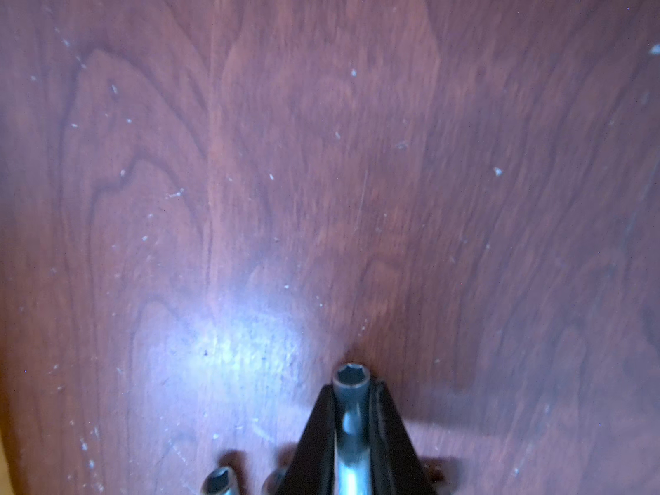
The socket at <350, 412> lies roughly 0.4 inches from the fingertips.
